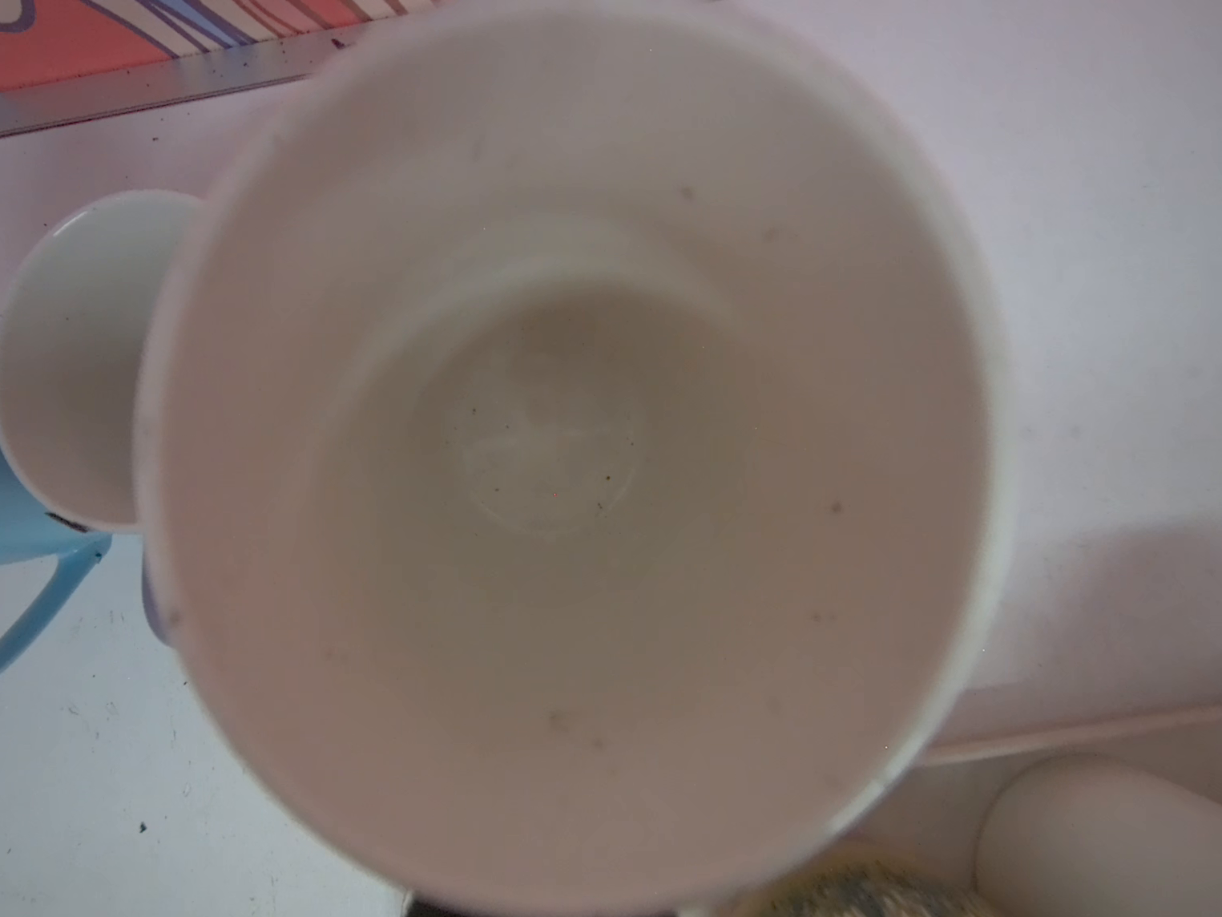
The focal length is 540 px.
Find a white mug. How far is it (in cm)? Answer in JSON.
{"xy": [68, 335], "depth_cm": 15.9}
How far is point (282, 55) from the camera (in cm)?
26.0
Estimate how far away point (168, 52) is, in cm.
26.4
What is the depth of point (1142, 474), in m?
0.204
